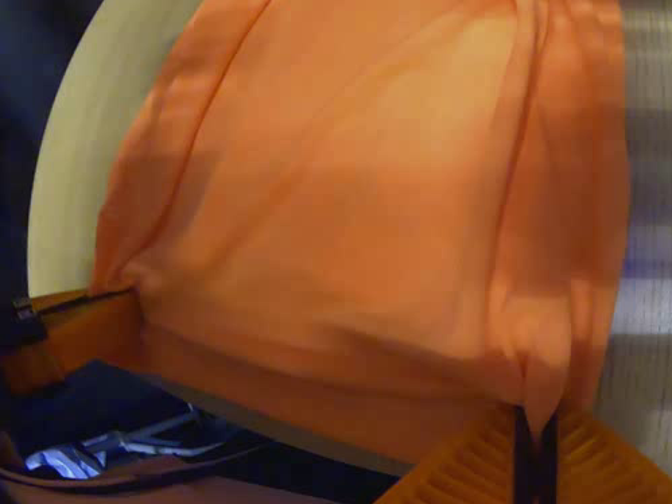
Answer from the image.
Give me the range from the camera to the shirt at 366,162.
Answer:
Around 159 millimetres
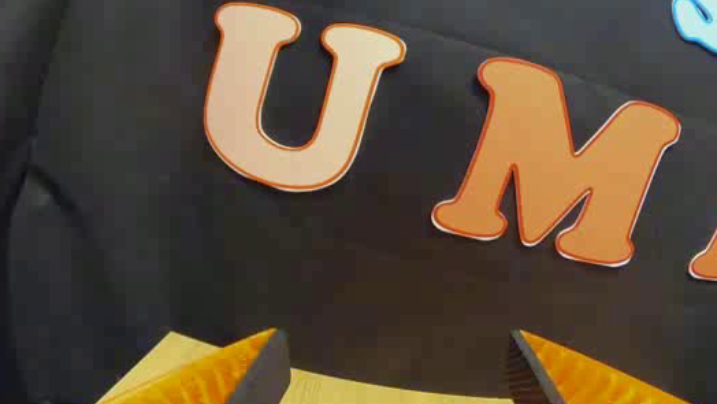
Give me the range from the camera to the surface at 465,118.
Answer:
Around 651 millimetres
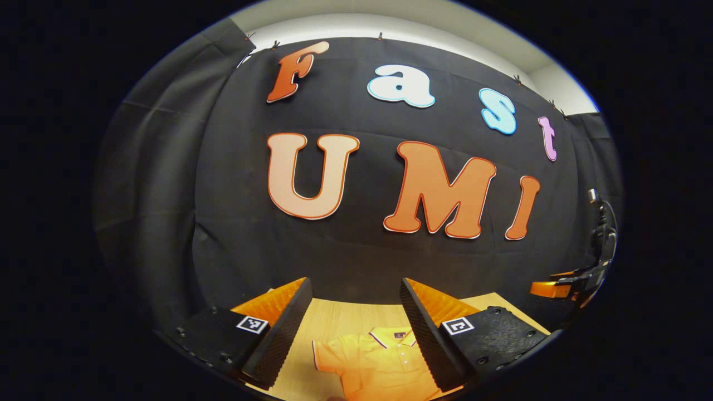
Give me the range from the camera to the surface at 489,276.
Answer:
Around 542 millimetres
